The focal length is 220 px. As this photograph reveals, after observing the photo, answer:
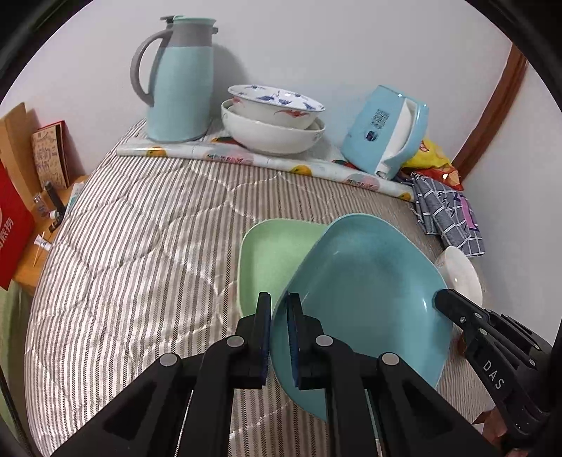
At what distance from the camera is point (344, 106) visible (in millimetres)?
434

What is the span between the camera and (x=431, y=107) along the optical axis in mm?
405

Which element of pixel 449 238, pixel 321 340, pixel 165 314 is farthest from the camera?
pixel 449 238

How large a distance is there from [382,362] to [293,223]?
19.1 cm

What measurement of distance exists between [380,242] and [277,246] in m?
0.119

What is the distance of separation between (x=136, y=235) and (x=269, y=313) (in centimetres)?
20.9

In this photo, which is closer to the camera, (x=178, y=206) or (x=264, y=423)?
(x=264, y=423)

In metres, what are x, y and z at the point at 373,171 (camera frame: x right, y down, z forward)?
(0.202, -0.154, 0.406)

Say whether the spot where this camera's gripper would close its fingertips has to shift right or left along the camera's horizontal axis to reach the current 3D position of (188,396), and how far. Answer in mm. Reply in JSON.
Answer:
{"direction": "left", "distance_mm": 33}

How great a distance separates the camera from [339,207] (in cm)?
33.9

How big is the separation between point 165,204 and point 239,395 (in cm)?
24.0

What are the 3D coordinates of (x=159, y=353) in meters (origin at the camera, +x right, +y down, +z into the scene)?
(-0.109, 0.100, 0.159)

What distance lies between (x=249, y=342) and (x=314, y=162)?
34.3 centimetres

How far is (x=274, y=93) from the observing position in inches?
15.15

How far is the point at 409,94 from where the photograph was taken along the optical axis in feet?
1.267

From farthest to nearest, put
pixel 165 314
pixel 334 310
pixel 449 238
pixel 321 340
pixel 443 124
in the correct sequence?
pixel 443 124 > pixel 449 238 > pixel 165 314 > pixel 334 310 > pixel 321 340

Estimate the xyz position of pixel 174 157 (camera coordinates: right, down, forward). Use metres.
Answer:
(-0.170, -0.143, 0.306)

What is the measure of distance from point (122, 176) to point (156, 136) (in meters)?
0.106

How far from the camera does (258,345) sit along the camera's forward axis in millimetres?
78

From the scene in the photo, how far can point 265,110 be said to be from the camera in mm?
283

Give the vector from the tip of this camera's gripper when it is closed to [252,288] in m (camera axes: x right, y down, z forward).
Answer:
(-0.025, 0.009, 0.083)

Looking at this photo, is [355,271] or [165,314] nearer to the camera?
[355,271]

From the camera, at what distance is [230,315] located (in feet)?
0.660

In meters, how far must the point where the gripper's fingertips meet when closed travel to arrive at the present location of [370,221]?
0.092

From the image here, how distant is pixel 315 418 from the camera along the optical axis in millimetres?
156

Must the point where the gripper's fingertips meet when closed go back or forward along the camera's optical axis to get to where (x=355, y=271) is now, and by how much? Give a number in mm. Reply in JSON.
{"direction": "forward", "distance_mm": 26}

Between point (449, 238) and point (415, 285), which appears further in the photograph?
point (449, 238)
